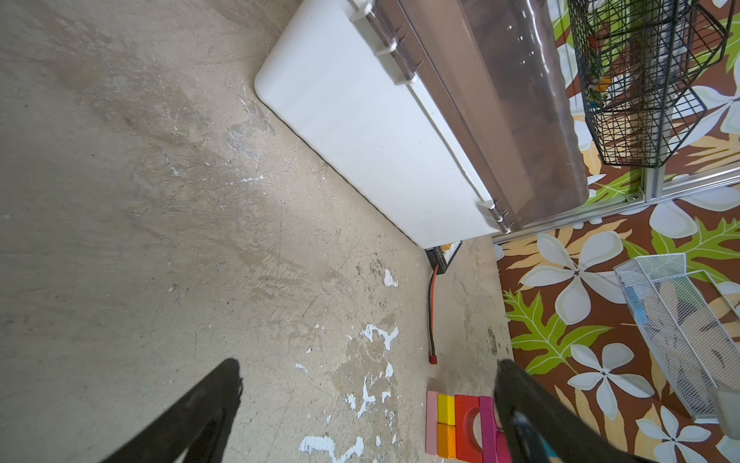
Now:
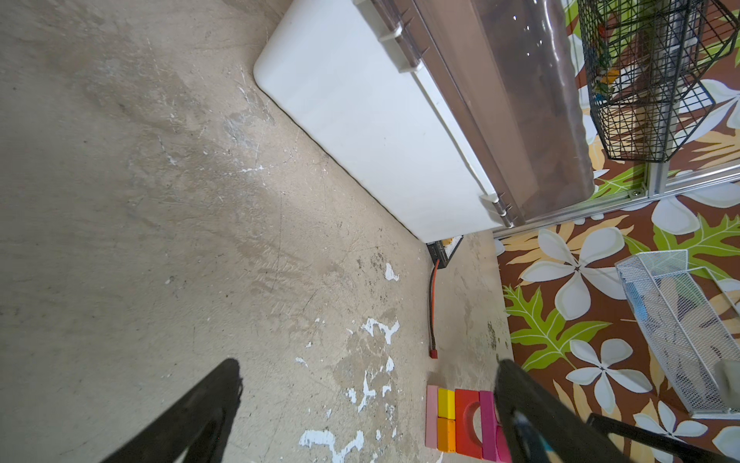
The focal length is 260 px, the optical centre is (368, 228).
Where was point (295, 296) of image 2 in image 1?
[295, 303]
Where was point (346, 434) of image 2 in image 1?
[346, 440]
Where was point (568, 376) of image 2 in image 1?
[569, 382]
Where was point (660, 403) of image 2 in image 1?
[663, 408]
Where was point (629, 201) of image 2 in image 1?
[626, 205]
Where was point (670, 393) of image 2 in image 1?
[672, 398]
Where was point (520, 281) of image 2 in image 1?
[520, 286]
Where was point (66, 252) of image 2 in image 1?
[73, 262]
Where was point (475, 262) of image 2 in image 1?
[475, 268]
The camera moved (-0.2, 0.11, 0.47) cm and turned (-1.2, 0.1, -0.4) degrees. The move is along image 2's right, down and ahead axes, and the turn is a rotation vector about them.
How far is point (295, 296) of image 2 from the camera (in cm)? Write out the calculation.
In image 1: (295, 303)
Lens distortion: small
Corrected for the turn = (295, 303) rotated by (1.2, -0.1, 0.4) degrees = (294, 297)
Parallax in x = 294 − 295 = -1 px, too small to triangulate
Depth ≈ 21.6 cm
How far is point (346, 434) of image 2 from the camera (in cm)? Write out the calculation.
In image 1: (346, 440)
Lens distortion: small, but non-square pixels can throw off triangulation
Depth ≈ 22.2 cm
